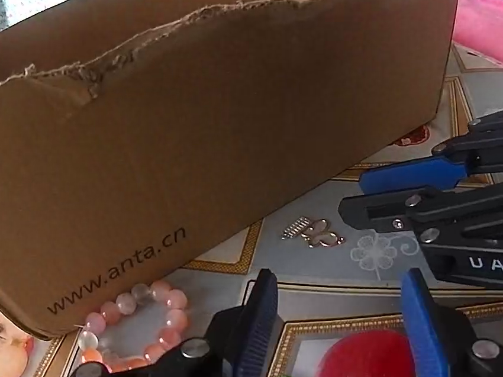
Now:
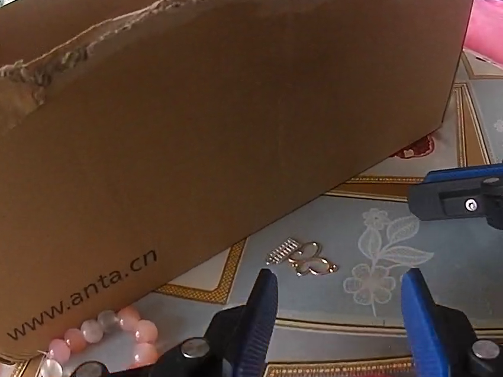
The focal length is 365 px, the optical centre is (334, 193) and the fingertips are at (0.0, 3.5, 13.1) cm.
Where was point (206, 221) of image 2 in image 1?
[229, 202]
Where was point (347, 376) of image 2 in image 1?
[356, 331]
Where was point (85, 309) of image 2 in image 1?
[121, 282]
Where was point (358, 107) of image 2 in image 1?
[357, 102]
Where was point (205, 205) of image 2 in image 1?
[228, 187]
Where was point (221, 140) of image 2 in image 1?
[242, 132]
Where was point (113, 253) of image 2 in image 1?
[148, 231]
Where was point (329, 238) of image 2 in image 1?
[336, 215]
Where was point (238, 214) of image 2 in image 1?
[256, 196]
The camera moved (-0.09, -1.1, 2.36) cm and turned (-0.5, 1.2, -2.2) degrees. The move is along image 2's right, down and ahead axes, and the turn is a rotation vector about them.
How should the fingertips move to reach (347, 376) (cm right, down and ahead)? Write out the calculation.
Same point in image 1: (356, 331)
Lens distortion: too large to triangulate
Depth: about 12.4 cm
Right of the camera: about 0.5 cm
Down from the camera: about 6.8 cm
Offset = (right, down, depth) - fingertips = (0.5, 6.8, 12.4) - (0.0, 3.5, 13.1) = (0.5, 3.3, -0.7) cm
Between the fingers? no
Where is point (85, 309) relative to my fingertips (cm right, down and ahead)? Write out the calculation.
Same point in image 1: (121, 282)
Lens distortion: too large to triangulate
Depth: about 11.8 cm
Right of the camera: about -10.2 cm
Down from the camera: about 4.7 cm
Offset = (right, down, depth) - fingertips = (-10.2, 4.7, 11.8) - (0.0, 3.5, 13.1) = (-10.2, 1.2, -1.3) cm
Between the fingers? no
